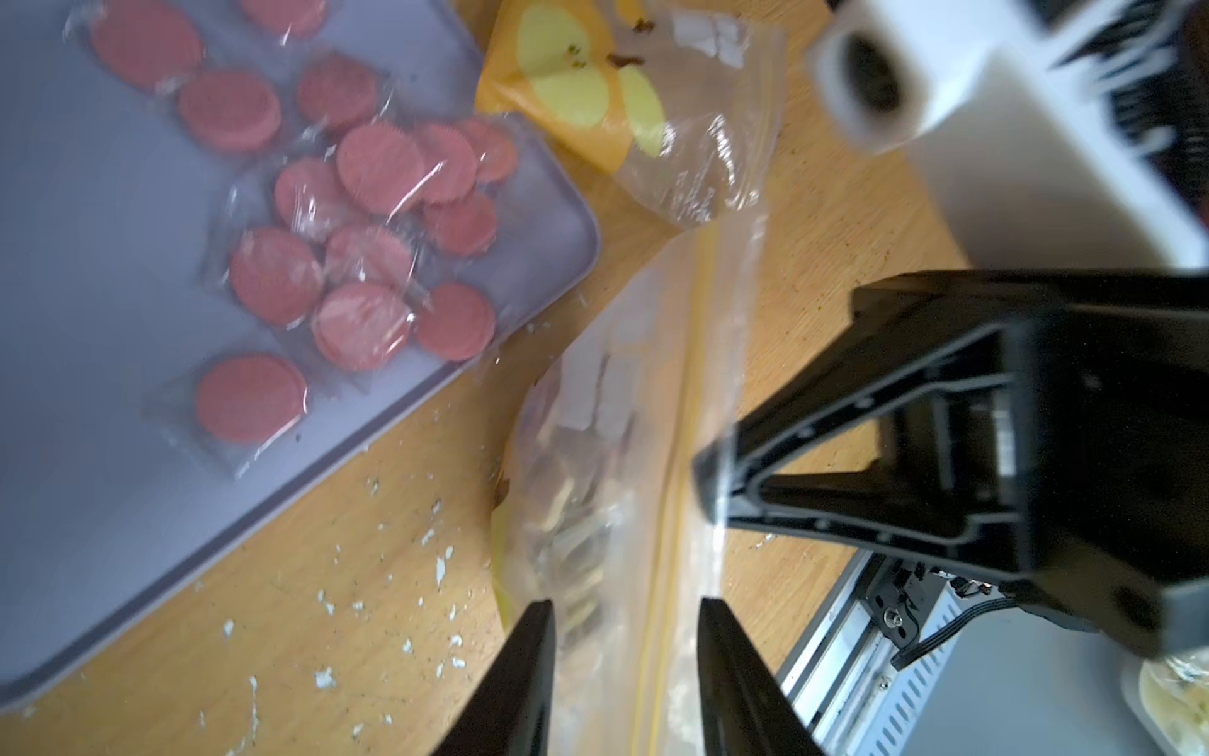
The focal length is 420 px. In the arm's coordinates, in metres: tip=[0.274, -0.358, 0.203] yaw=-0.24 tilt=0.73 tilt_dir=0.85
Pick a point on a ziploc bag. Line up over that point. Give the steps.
Ziploc bag: at (652, 85)
Spot straight below the gripper: (506, 516)
Gap right in the image ≈ 0.069 m
Gap up in the image ≈ 0.244 m
Image right, in the arm's axes = (cos(yaw), sin(yaw)) = (cos(-0.24), sin(-0.24)) = (0.971, -0.238)
Image up, in the arm's axes = (-sin(yaw), cos(yaw)) = (0.238, 0.971)
Move = gap right × image right + gap up × image up = 0.069 × (0.971, -0.238) + 0.244 × (0.238, 0.971) = (0.125, 0.221) m
Goal = tip + move = (0.274, -0.358) + (0.125, 0.221) = (0.399, -0.137) m
Length of the move = √(0.125² + 0.221²) = 0.254 m
Already lined up (within 0.02 m)? 0.254 ≥ 0.02, so no
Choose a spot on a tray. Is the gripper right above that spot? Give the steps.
Tray: at (119, 518)
Spot straight below the gripper: (506, 516)
Gap right in the image ≈ -0.180 m
Gap up in the image ≈ 0.009 m
Image right, in the arm's axes = (cos(yaw), sin(yaw)) = (cos(-0.24), sin(-0.24)) = (0.971, -0.238)
Image up, in the arm's axes = (-sin(yaw), cos(yaw)) = (0.238, 0.971)
Move = gap right × image right + gap up × image up = -0.180 × (0.971, -0.238) + 0.009 × (0.238, 0.971) = (-0.173, 0.052) m
Goal = tip + move = (0.274, -0.358) + (-0.173, 0.052) = (0.101, -0.306) m
Length of the move = √((-0.173)² + 0.052²) = 0.181 m
Lined up (within 0.02 m)? 0.181 ≥ 0.02, so no
